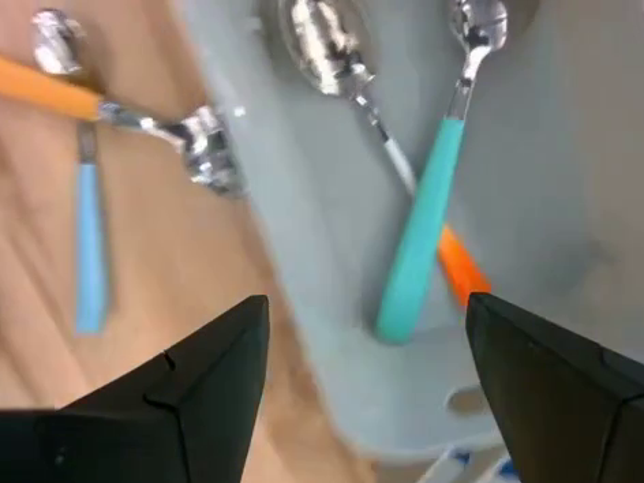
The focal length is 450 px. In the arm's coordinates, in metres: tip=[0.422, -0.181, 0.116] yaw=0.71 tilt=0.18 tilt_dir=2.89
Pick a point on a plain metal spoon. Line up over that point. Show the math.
Plain metal spoon: pixel (314, 40)
Going straight down, the gripper lands at: (382, 233)
Gap right in the image ≈ -0.029 m
Gap up in the image ≈ 0.084 m
Image right, in the arm's axes = (cos(yaw), sin(yaw)) = (cos(0.71), sin(0.71)) = (0.758, 0.652)
Image up, in the arm's axes = (-sin(yaw), cos(yaw)) = (-0.652, 0.758)
Move = gap right × image right + gap up × image up = -0.029 × (0.758, 0.652) + 0.084 × (-0.652, 0.758) = (-0.077, 0.045) m
Goal = tip + move = (0.422, -0.181) + (-0.077, 0.045) = (0.345, -0.136) m
Distance to move = √((-0.077)² + 0.045²) = 0.089 m
Lined up to begin with (within 0.02 m)? 0.089 ≥ 0.02, so no
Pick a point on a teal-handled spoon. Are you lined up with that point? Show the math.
Teal-handled spoon: pixel (433, 205)
Going straight down, the gripper lands at: (382, 233)
Gap right in the image ≈ 0.023 m
Gap up in the image ≈ 0.016 m
Image right, in the arm's axes = (cos(yaw), sin(yaw)) = (cos(0.71), sin(0.71)) = (0.758, 0.652)
Image up, in the arm's axes = (-sin(yaw), cos(yaw)) = (-0.652, 0.758)
Move = gap right × image right + gap up × image up = 0.023 × (0.758, 0.652) + 0.016 × (-0.652, 0.758) = (0.007, 0.027) m
Goal = tip + move = (0.422, -0.181) + (0.007, 0.027) = (0.429, -0.154) m
Distance to move = √(0.007² + 0.027²) = 0.028 m
Lined up (within 0.02 m)? 0.028 ≥ 0.02, so no
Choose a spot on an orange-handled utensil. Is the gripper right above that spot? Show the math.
Orange-handled utensil: pixel (18, 85)
Going straight down, the gripper lands at: (382, 233)
Gap right in the image ≈ -0.172 m
Gap up in the image ≈ 0.070 m
Image right, in the arm's axes = (cos(yaw), sin(yaw)) = (cos(0.71), sin(0.71)) = (0.758, 0.652)
Image up, in the arm's axes = (-sin(yaw), cos(yaw)) = (-0.652, 0.758)
Move = gap right × image right + gap up × image up = -0.172 × (0.758, 0.652) + 0.070 × (-0.652, 0.758) = (-0.176, -0.059) m
Goal = tip + move = (0.422, -0.181) + (-0.176, -0.059) = (0.246, -0.240) m
Distance to move = √((-0.176)² + (-0.059)²) = 0.186 m
Lined up (within 0.02 m)? 0.186 ≥ 0.02, so no
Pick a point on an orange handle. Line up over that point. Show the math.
Orange handle: pixel (460, 268)
Going straight down, the gripper lands at: (382, 233)
Gap right in the image ≈ 0.038 m
Gap up in the image ≈ -0.016 m
Image right, in the arm's axes = (cos(yaw), sin(yaw)) = (cos(0.71), sin(0.71)) = (0.758, 0.652)
Image up, in the arm's axes = (-sin(yaw), cos(yaw)) = (-0.652, 0.758)
Move = gap right × image right + gap up × image up = 0.038 × (0.758, 0.652) + (-0.016) × (-0.652, 0.758) = (0.039, 0.013) m
Goal = tip + move = (0.422, -0.181) + (0.039, 0.013) = (0.461, -0.168) m
Distance to move = √(0.039² + 0.013²) = 0.041 m
Lined up to begin with (within 0.02 m)? 0.041 ≥ 0.02, so no
